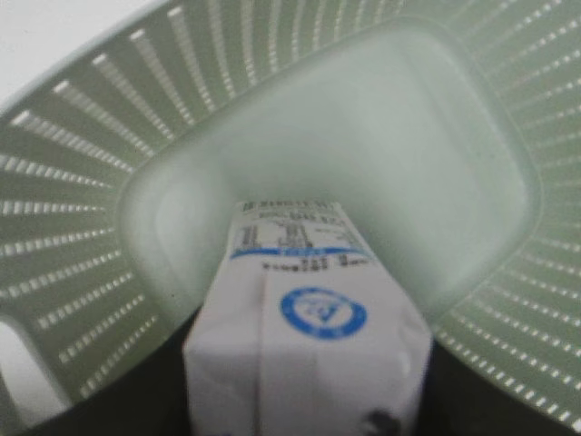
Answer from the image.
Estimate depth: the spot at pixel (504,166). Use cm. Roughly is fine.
25 cm
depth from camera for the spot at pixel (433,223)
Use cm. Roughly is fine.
25 cm
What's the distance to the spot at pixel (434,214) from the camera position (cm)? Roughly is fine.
25 cm
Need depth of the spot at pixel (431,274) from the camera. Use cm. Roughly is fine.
25 cm
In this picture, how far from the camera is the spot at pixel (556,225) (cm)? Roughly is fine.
24 cm
